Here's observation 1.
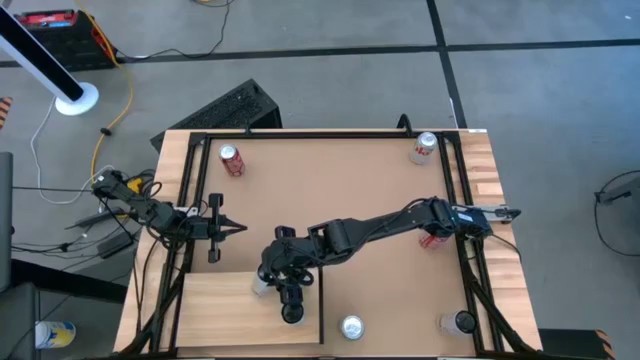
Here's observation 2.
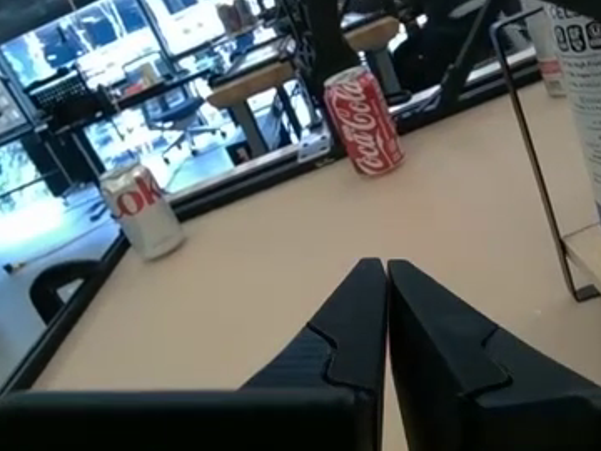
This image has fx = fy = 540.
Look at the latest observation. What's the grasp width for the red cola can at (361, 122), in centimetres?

6.7 centimetres

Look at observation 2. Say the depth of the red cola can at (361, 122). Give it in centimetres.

66.6 centimetres

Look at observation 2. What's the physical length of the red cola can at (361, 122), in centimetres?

13.8 centimetres

